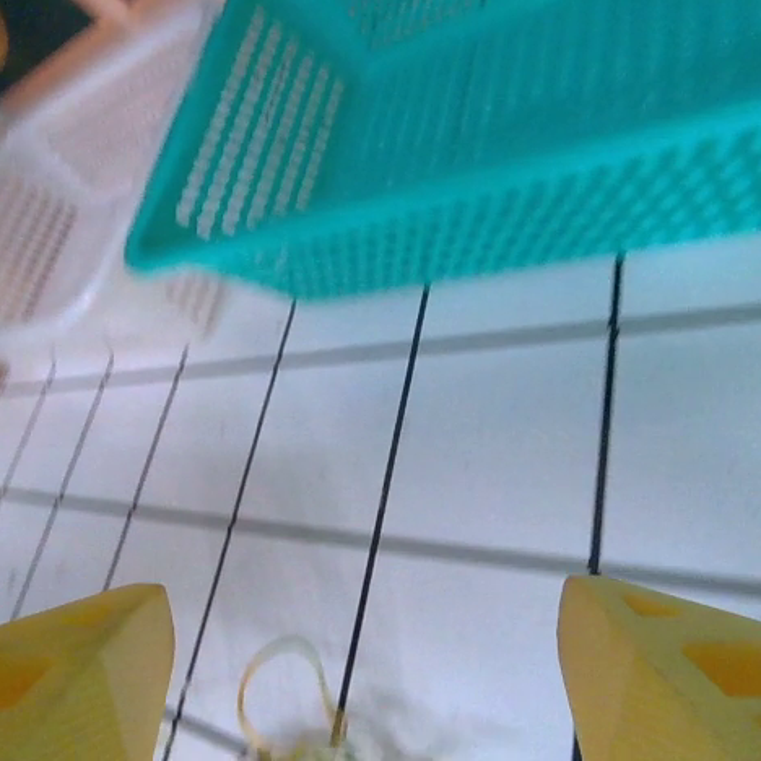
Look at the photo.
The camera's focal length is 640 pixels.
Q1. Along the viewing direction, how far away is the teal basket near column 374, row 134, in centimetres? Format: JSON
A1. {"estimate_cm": 42.9}

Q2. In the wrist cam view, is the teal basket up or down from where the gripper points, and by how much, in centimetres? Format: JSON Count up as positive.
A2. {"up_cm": 2.7}

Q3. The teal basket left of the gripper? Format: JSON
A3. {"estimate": false}

